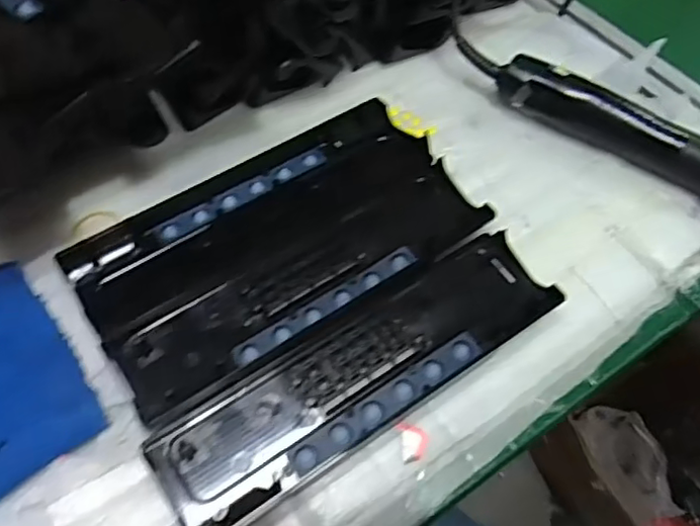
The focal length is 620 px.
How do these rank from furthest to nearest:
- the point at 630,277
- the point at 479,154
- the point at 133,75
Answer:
the point at 479,154 → the point at 630,277 → the point at 133,75

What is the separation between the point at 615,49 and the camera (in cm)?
52.6

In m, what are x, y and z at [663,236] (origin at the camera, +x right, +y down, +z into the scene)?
(0.212, -0.018, 0.424)

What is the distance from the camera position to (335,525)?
32.3 centimetres

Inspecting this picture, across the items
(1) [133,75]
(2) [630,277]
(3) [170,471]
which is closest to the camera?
(3) [170,471]

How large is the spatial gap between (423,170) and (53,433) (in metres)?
0.28

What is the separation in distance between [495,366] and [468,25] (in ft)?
1.04

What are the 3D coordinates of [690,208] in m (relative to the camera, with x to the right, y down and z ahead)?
(0.238, -0.038, 0.437)

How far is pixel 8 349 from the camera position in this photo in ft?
1.18

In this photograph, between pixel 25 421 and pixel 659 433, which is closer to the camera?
pixel 25 421

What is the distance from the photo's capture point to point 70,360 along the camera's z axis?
362 mm

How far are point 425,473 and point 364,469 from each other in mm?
33

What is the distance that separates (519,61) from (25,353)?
1.266 feet

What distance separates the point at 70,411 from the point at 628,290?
34.7 centimetres

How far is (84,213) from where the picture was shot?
16.33 inches

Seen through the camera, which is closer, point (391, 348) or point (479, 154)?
point (391, 348)

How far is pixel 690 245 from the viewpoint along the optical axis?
41.8 cm

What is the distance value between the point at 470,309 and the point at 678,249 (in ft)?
0.51

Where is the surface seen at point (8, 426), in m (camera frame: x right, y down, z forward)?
(-0.185, 0.089, 0.338)

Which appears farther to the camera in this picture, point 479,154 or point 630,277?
point 479,154

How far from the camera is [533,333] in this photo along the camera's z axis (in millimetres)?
386

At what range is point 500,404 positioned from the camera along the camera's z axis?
0.36m

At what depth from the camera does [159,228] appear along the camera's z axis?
40.7cm
